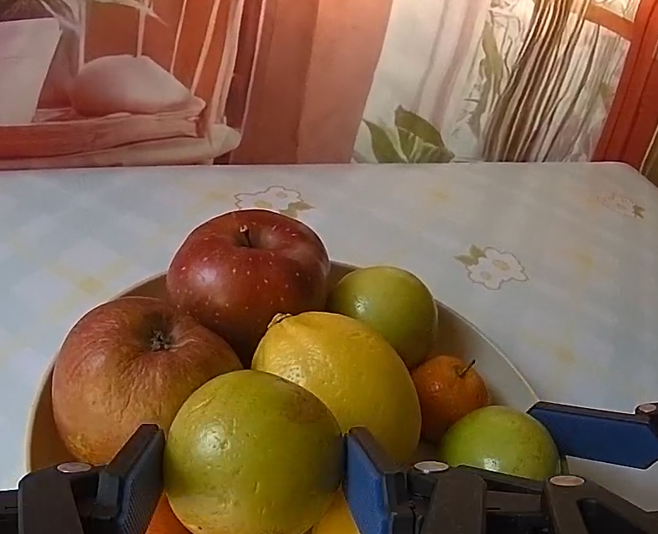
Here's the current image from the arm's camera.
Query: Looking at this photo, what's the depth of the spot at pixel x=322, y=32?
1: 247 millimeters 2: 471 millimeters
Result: 2
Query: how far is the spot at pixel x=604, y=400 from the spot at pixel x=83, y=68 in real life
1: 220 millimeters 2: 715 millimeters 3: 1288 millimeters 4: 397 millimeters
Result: 4
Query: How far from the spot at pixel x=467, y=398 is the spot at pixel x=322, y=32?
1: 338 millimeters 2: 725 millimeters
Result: 1
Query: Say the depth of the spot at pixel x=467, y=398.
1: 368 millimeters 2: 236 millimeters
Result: 2
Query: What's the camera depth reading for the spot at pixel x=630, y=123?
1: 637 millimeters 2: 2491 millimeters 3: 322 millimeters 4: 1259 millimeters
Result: 1
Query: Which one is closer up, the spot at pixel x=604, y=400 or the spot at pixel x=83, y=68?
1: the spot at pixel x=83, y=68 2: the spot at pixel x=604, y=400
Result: 2
